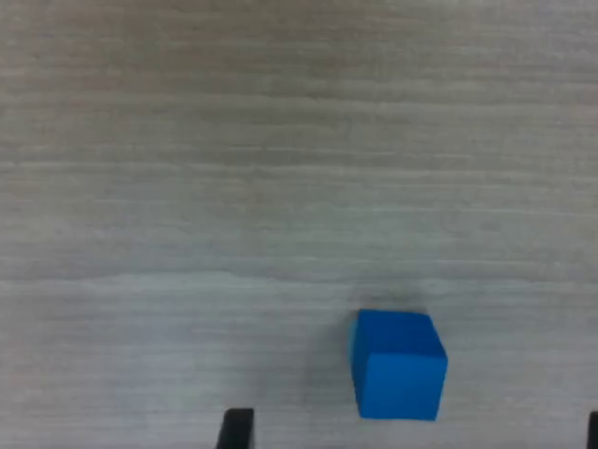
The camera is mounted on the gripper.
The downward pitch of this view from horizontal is 66 deg.
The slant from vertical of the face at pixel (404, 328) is 0 deg.
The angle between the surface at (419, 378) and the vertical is 87 deg.
